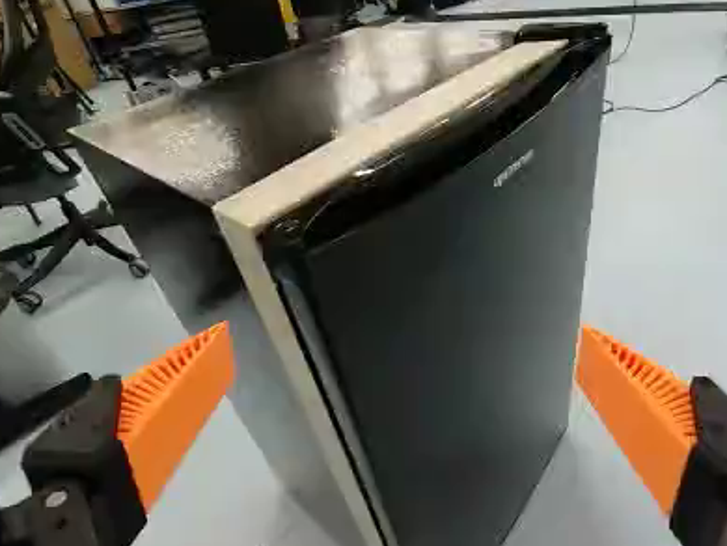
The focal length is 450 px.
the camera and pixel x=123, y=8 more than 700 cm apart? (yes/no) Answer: no
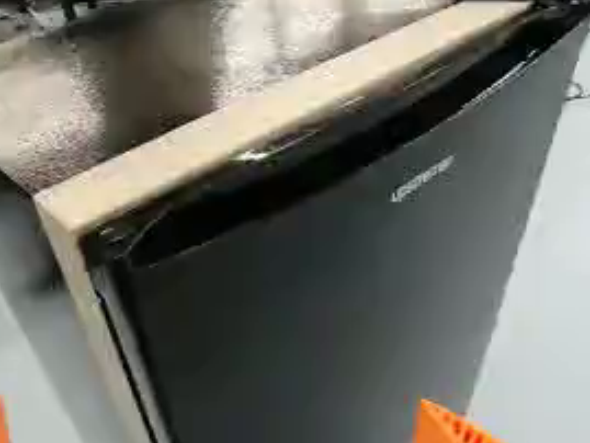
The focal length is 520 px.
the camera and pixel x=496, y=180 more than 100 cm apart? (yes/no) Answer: no
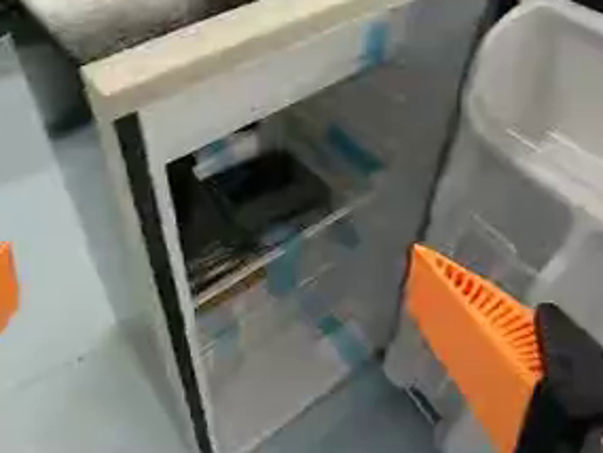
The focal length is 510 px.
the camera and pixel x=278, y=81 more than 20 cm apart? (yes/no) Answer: yes
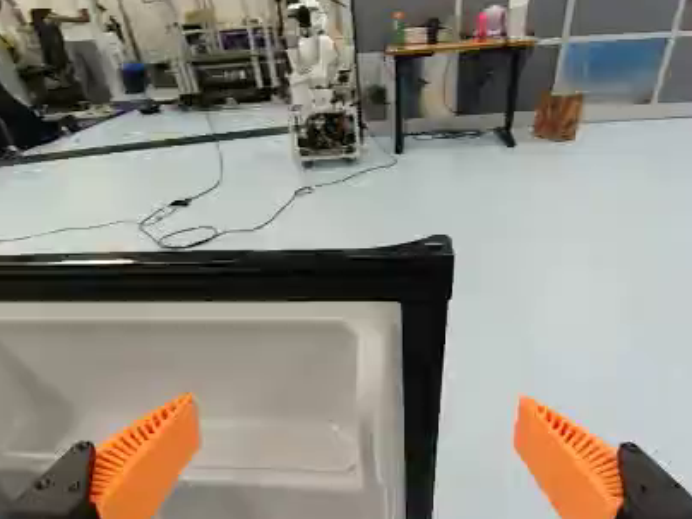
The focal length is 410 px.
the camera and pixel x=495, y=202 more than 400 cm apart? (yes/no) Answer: no
